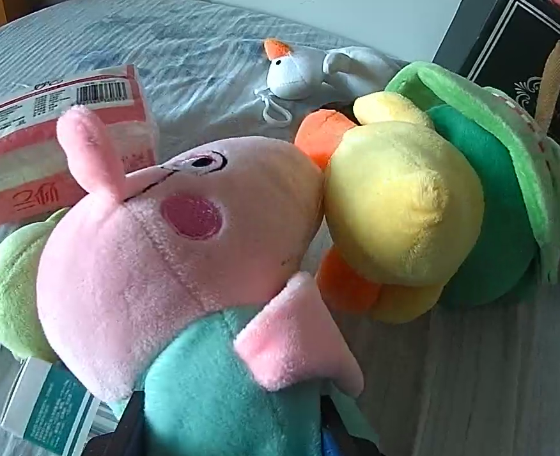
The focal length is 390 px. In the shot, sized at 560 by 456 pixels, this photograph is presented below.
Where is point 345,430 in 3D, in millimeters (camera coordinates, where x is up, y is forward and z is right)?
(-52, 93, 19)

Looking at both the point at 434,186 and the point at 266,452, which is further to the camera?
the point at 434,186

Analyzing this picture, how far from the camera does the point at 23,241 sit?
15.3cm

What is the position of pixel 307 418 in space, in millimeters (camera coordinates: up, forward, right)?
(-50, 96, 8)

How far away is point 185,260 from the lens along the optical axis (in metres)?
0.116

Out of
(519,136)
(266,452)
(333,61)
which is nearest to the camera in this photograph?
(266,452)

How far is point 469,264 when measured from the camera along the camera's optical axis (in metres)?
0.205

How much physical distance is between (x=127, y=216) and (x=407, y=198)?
0.094 meters

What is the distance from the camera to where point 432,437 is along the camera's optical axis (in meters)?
0.193

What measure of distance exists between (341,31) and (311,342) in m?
0.462

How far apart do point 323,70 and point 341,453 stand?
268 mm

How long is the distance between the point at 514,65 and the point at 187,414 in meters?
0.375

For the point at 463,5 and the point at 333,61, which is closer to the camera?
the point at 333,61

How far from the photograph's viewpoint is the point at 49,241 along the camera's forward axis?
12.4 cm

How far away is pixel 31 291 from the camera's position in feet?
0.473

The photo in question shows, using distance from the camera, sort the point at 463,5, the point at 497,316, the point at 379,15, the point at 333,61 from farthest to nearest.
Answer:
the point at 379,15
the point at 463,5
the point at 333,61
the point at 497,316

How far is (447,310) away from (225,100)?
0.237 metres

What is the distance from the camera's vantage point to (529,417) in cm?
21.4

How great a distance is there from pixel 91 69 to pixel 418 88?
0.936ft

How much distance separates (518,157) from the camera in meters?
0.171

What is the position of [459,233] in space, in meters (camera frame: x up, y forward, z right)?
(0.000, 0.142, 0.070)

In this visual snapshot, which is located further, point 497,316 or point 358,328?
point 497,316

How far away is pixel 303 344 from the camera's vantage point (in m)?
0.107
